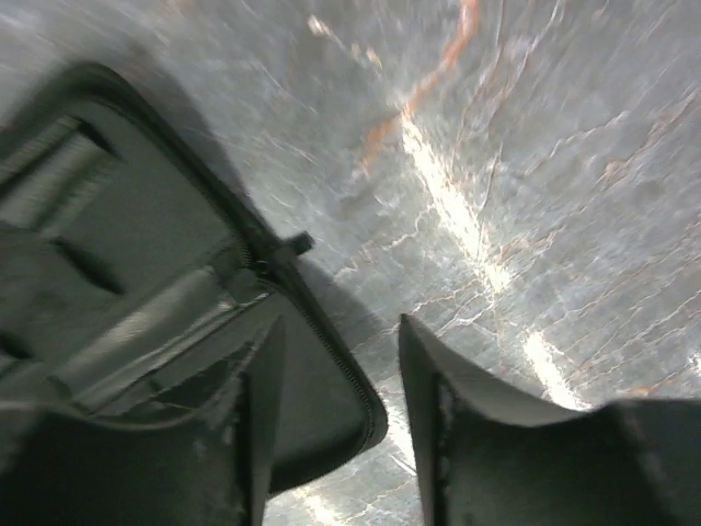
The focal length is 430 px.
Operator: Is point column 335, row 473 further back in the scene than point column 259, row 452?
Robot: Yes.
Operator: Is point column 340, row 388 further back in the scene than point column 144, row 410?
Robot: Yes.
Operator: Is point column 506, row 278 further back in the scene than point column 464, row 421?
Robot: Yes.
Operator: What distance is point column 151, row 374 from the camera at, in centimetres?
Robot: 22.8 centimeters.
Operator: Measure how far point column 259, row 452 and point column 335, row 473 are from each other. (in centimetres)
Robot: 19.0 centimeters.
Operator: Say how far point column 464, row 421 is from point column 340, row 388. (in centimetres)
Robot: 15.3 centimeters.
